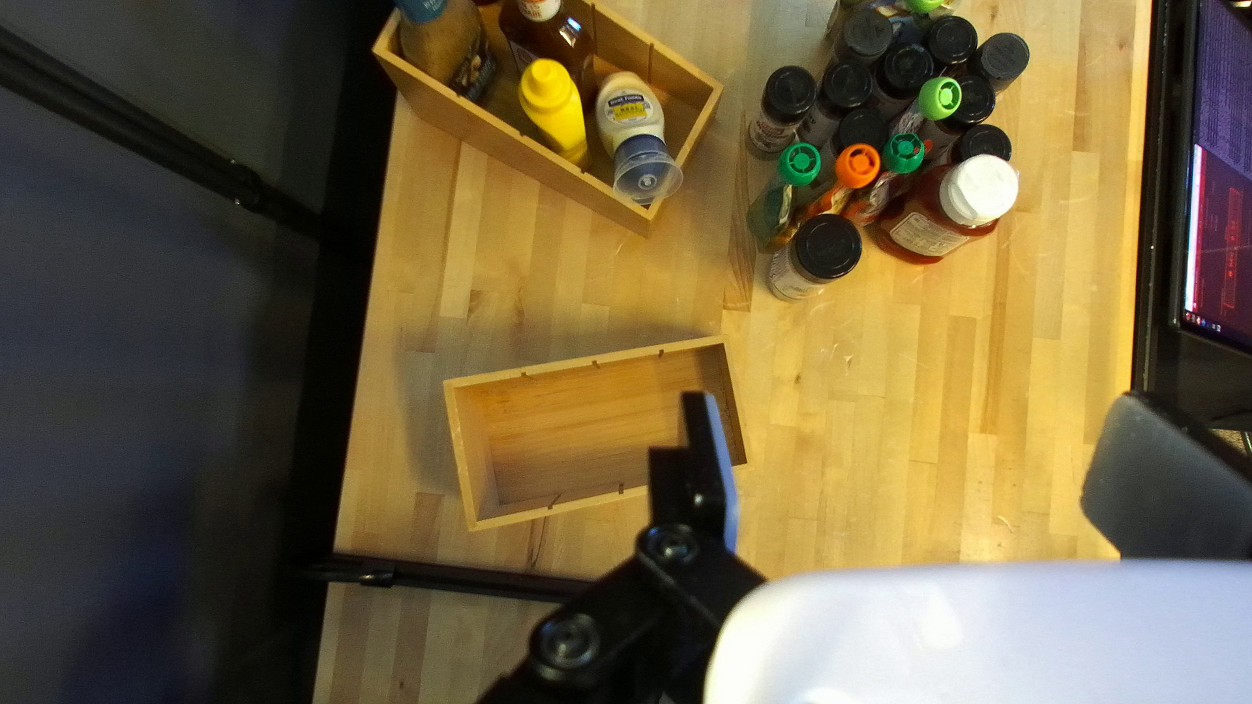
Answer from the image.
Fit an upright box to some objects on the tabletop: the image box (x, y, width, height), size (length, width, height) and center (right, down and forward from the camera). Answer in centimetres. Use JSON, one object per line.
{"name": "orange-capped sauce bottle", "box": [765, 144, 115, 108], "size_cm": [9.0, 3.0, 15.7], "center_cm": [16.3, -11.9, 61.6]}
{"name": "ketchup bottle with white cap", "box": [878, 154, 141, 110], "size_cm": [6.5, 5.9, 14.9], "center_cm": [27.6, -11.6, 61.9]}
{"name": "black-capped spice jar", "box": [768, 214, 94, 87], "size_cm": [5.6, 5.4, 12.6], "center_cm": [16.3, -7.8, 62.7]}

